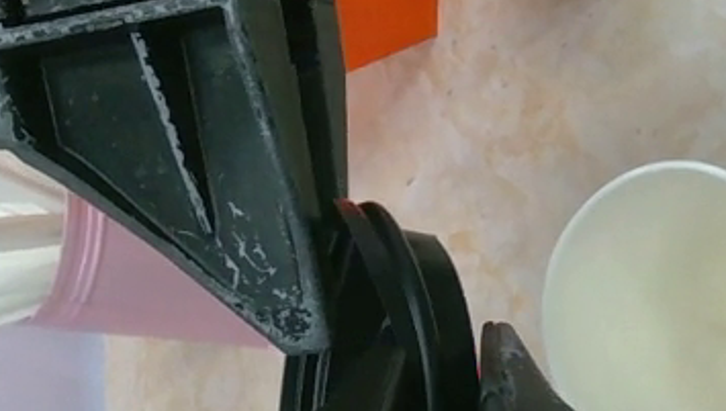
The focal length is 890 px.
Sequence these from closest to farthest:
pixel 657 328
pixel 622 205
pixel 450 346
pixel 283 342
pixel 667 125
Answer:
pixel 450 346, pixel 283 342, pixel 622 205, pixel 657 328, pixel 667 125

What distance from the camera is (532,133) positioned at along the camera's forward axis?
446 millimetres

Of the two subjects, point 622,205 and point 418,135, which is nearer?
point 622,205

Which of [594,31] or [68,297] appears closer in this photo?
[594,31]

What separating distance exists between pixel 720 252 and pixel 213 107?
202 mm

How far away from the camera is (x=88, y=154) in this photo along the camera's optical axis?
205 mm

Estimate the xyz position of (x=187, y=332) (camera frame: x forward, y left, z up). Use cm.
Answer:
(55.9, 10.8, -7.9)

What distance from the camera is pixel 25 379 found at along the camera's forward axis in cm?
78.2

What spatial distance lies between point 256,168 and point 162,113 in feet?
0.07

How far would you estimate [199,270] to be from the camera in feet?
0.67

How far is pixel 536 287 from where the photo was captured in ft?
1.40

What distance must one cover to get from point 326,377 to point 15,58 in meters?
0.10

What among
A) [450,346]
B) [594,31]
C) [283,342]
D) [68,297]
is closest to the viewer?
[450,346]

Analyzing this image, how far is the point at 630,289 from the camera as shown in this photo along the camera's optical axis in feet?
0.98

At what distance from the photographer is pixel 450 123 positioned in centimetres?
49.6

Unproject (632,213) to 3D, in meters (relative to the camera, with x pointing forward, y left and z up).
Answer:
(0.279, -0.087, -0.003)

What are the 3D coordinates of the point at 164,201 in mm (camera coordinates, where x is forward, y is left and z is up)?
(202, 44, 1)

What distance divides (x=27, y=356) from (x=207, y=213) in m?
0.66

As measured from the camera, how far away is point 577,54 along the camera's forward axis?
0.43m

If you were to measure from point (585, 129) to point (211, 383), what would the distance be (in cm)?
35.1

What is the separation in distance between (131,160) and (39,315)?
327 millimetres

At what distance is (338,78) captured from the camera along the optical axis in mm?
222

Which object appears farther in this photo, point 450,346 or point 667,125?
point 667,125
